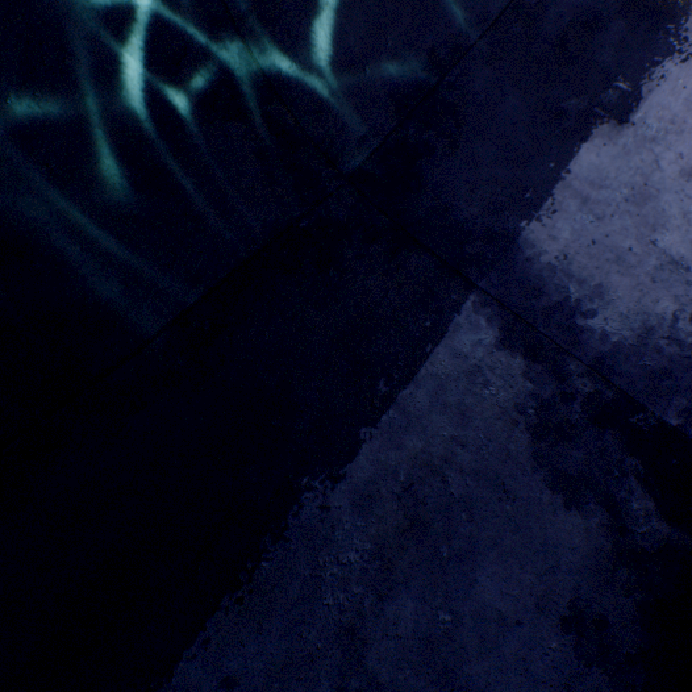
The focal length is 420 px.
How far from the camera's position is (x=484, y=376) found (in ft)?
7.00

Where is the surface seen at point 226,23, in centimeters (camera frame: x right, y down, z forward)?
(-62, -168, 205)

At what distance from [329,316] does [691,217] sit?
224cm

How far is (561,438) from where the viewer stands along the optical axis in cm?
209

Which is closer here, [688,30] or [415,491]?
[415,491]

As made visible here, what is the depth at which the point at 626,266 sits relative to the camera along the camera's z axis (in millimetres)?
2456

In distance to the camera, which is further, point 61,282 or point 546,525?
point 546,525

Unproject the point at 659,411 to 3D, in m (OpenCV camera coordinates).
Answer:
(1.59, 0.32, 2.27)

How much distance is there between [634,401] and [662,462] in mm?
300

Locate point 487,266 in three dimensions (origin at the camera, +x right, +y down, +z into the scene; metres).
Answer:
(0.79, -0.46, 2.40)

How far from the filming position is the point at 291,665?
143 centimetres

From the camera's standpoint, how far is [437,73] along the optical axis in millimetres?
2581

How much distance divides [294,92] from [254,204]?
2.47ft

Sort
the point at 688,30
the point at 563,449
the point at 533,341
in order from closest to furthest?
the point at 563,449
the point at 533,341
the point at 688,30

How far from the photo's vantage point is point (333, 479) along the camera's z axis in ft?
5.78

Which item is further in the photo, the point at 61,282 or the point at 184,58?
the point at 184,58

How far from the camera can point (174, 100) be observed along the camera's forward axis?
191 cm

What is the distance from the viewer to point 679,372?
91.6 inches

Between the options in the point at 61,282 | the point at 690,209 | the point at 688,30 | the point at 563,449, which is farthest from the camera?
the point at 688,30

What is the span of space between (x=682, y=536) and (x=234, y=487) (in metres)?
1.97

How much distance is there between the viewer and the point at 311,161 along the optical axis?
230 centimetres

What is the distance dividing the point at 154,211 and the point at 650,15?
340cm

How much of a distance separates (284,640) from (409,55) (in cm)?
304
